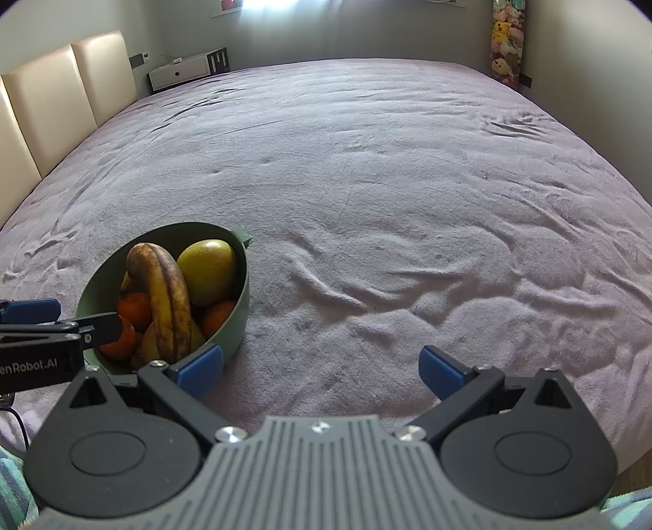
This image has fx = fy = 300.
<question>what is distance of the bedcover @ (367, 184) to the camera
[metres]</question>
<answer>About 0.456 m from the camera.</answer>
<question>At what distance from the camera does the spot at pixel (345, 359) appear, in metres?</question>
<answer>Looks like 0.275 m.</answer>
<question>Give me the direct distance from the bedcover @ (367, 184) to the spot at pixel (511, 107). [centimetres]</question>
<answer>Approximately 75.2 cm.</answer>
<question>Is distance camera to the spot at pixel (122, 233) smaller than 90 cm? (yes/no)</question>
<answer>yes</answer>
